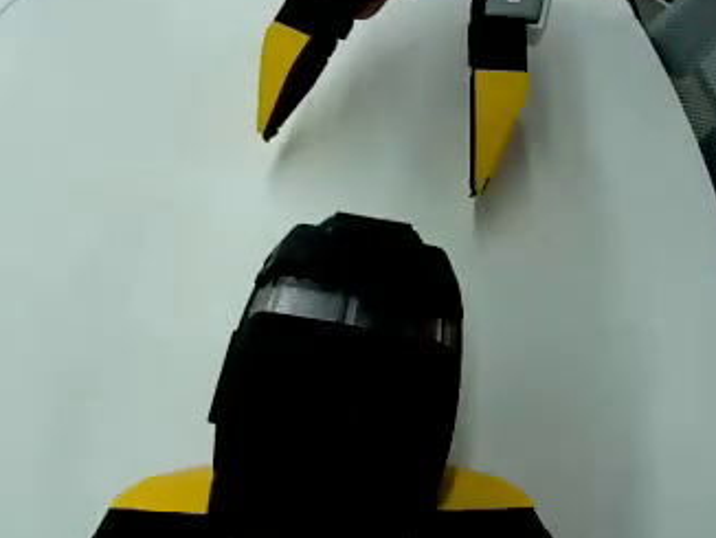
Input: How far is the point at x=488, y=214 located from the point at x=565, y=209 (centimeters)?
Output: 4.1 centimeters
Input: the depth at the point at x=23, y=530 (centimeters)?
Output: 12.4 centimeters
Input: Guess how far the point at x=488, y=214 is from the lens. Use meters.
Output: 0.203 meters
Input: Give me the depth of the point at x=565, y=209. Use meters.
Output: 0.207 meters
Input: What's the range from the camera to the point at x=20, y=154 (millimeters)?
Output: 209 millimeters
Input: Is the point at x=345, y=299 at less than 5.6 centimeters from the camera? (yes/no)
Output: no
